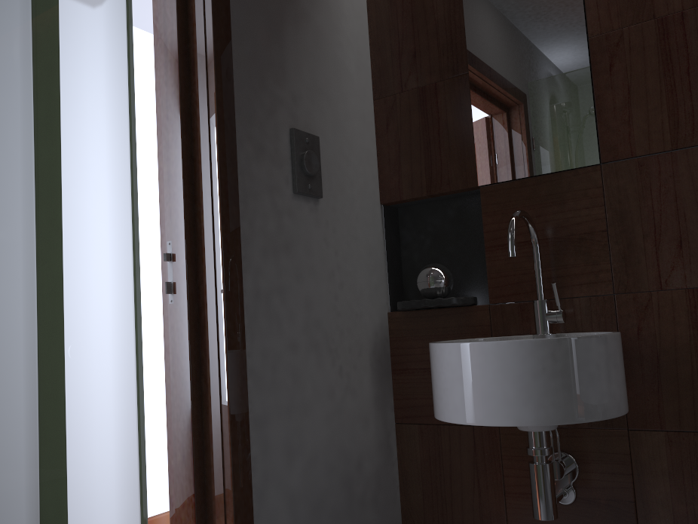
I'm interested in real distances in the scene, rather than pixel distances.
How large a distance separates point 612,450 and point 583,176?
66 cm

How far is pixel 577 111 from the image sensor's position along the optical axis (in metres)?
1.66

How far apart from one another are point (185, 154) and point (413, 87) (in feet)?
2.54

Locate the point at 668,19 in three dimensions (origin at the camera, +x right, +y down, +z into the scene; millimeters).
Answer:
(744, -565, 1561)

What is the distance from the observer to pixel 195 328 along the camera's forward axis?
1.42 metres

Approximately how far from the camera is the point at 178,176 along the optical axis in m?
1.45

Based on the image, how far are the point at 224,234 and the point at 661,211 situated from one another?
1.00 metres

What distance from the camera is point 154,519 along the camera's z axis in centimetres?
306

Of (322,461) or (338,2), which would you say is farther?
(338,2)

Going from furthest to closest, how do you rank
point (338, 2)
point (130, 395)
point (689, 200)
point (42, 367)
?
point (338, 2)
point (689, 200)
point (130, 395)
point (42, 367)

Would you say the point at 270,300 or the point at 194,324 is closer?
the point at 194,324

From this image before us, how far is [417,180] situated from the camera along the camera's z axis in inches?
75.2

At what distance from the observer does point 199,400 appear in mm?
1410

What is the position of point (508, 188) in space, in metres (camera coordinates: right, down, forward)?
(0.42, -0.19, 1.76)

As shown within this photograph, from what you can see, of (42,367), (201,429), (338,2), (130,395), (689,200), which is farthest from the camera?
(338,2)

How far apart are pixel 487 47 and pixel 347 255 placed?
675 mm

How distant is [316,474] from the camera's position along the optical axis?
159 centimetres

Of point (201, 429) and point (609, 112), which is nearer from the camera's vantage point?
point (201, 429)

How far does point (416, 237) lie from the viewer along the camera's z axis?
2035 mm

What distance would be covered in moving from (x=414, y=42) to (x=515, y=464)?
120 cm

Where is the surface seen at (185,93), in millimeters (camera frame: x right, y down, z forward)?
(-362, -372, 1473)

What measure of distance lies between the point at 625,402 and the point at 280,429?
29.0 inches

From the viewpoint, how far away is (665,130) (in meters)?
1.55
